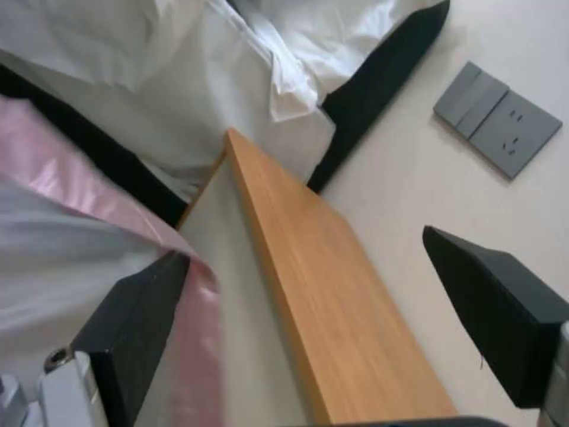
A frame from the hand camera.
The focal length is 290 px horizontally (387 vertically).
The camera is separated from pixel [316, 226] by 0.436 metres.
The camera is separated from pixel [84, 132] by 0.385 metres.
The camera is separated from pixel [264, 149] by 0.538 metres.
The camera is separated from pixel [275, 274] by 0.261 metres.
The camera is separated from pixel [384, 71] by 0.593 metres.
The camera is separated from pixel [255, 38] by 0.455 metres.
